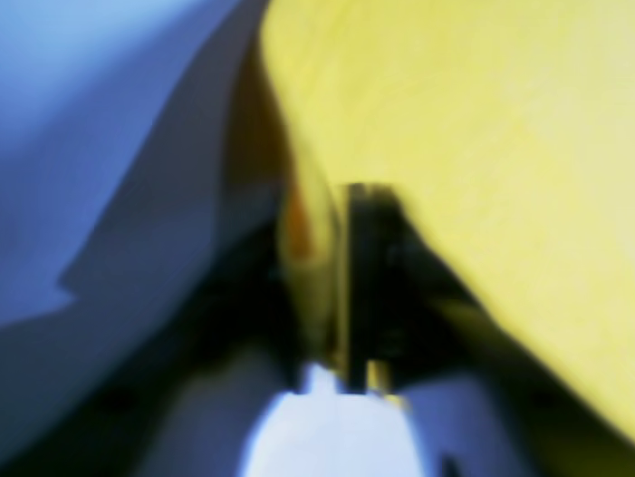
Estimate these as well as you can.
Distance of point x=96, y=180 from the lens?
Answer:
Close to 9.9 centimeters.
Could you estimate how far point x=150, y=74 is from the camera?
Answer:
Somewhere near 10.5 centimeters.
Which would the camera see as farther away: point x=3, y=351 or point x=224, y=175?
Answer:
Point x=224, y=175 lies farther out.
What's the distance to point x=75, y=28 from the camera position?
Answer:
It's roughly 9.7 centimeters from the lens.
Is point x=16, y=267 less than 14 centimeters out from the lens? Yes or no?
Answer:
Yes.
